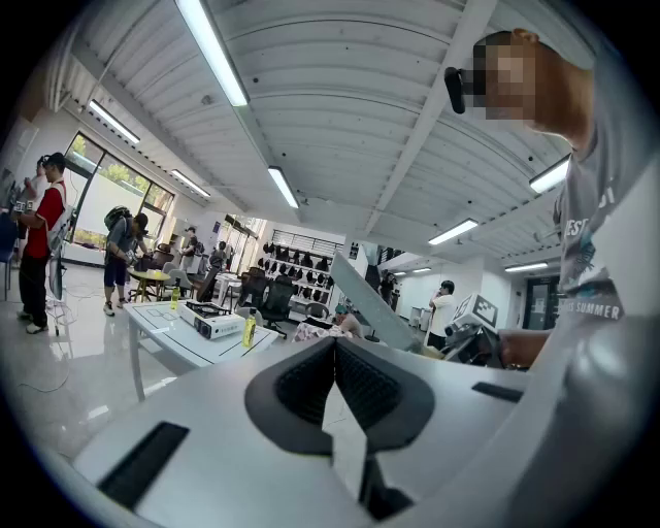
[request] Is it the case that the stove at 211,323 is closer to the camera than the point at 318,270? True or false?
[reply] True
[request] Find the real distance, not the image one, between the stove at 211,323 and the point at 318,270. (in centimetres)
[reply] 316
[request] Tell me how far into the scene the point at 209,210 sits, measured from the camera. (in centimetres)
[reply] 400
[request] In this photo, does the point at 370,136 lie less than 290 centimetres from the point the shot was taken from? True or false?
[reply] True
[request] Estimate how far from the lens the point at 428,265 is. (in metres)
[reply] 4.53
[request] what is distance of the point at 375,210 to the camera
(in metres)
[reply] 2.83
